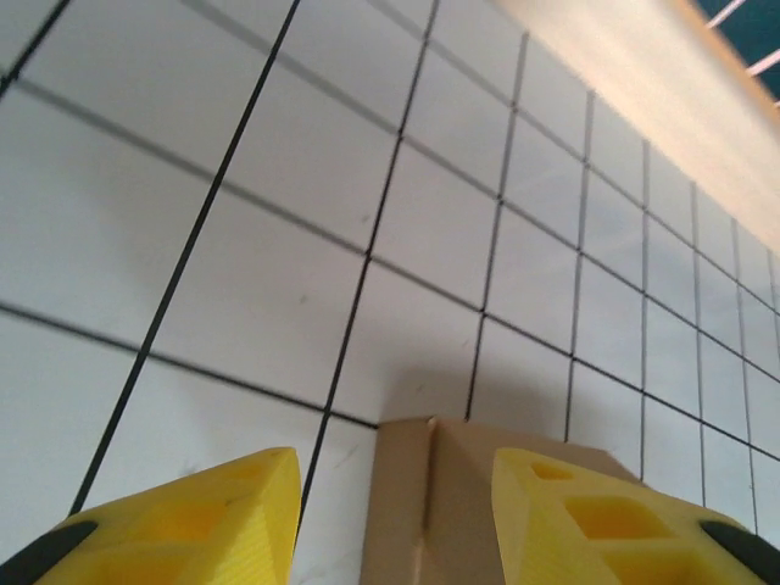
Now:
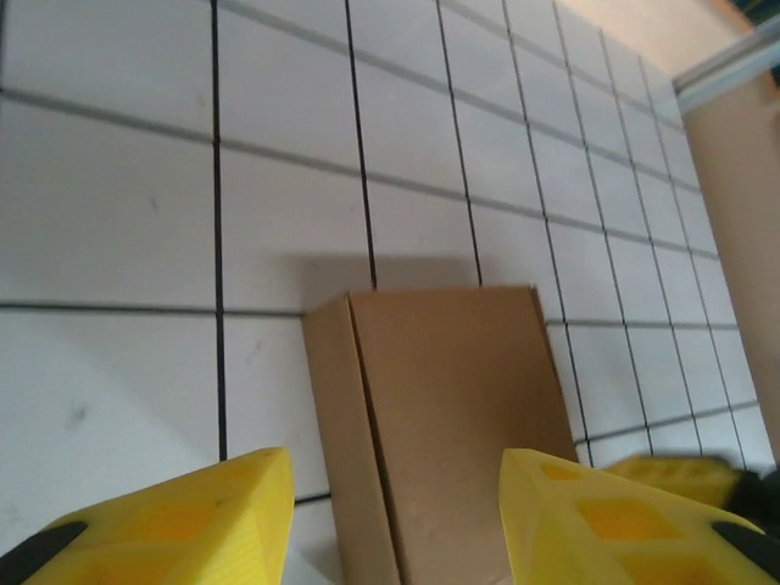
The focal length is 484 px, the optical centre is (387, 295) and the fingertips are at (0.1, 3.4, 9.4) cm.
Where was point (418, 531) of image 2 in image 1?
out of view
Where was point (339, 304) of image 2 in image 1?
[426, 424]
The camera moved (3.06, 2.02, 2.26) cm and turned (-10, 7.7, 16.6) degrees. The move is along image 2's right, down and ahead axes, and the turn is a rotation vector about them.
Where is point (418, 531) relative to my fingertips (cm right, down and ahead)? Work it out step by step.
Match in image 1: out of view, so can't triangulate
Depth ≈ 22.9 cm
Right of the camera = (x - centre x) × depth / focal length = (418 - 387) × 22.9 / 484 = 1.5 cm
Down from the camera = (y - centre y) × depth / focal length = (531 - 295) × 22.9 / 484 = 11.2 cm
Offset = (right, down, depth) - fingertips = (1.5, 11.2, 22.9) - (0.1, 3.4, 9.4) = (1.4, 7.8, 13.5) cm
Between the fingers? no
